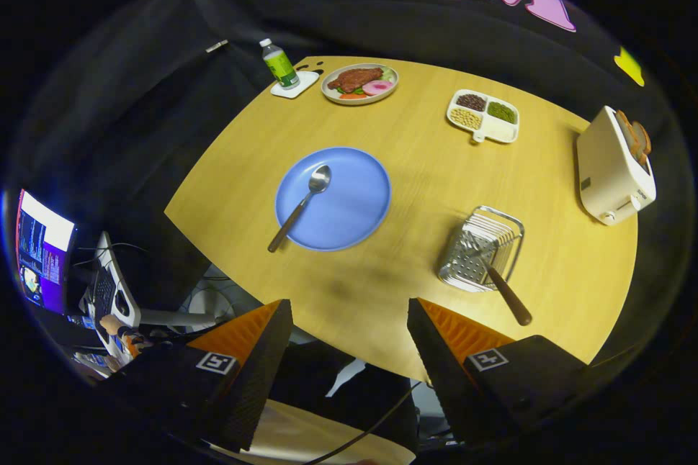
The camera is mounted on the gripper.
Verify: width of the blue plate > 9 centimetres? Answer yes or no.
=> Yes.
Which is the more faraway one, the small bottle or the spoon?
=> The small bottle.
So how far away from us is the blue plate in this picture? Roughly is fine. Spell it out.
=> Thirty-eight centimetres.
What's the straight distance from the spoon seen at column 302, row 206 over to the small bottle seen at column 279, row 63? Roughly is fine. Spell it out.
=> Forty-seven centimetres.
